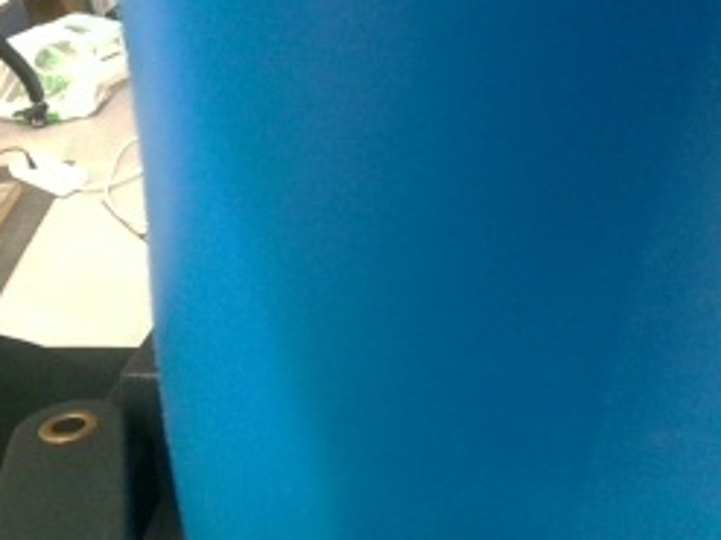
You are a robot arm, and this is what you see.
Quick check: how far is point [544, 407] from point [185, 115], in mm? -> 39 mm
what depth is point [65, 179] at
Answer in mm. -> 2145 mm
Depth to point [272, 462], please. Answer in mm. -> 60 mm
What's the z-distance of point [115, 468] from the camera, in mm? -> 75 mm
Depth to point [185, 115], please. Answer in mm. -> 53 mm
